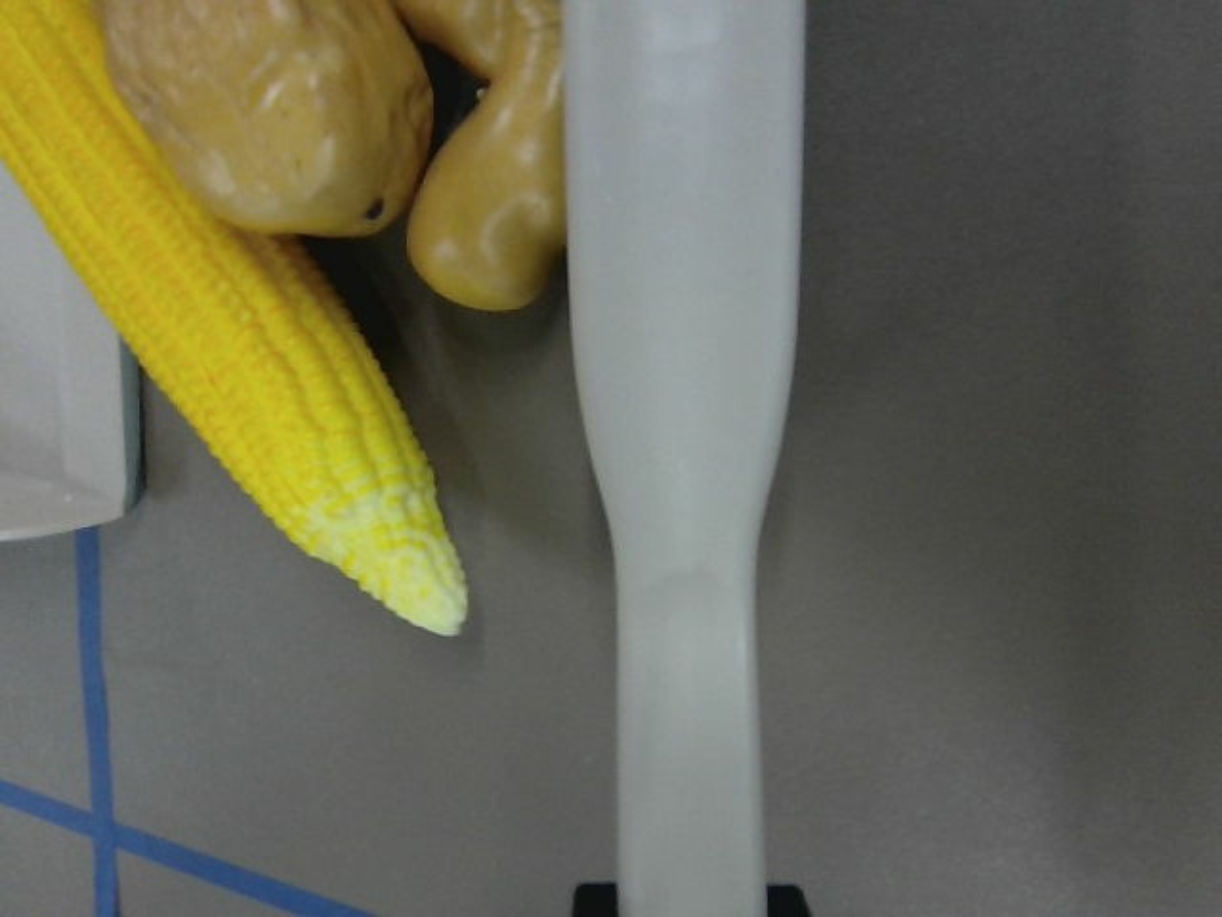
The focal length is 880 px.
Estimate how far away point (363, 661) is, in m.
0.257
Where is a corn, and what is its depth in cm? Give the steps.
Pixel: (226, 314)
Opposite edges: (153, 378), (304, 254)
Span in pixels = sqrt((304 - 153)**2 + (378 - 254)**2) = 195 px
Actual span ~ 4.7 cm
Depth = focal length * actual span / span in pixels = 880 * 4.7 / 195 = 21.2 cm
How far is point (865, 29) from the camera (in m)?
0.183
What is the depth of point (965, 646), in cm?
19.9
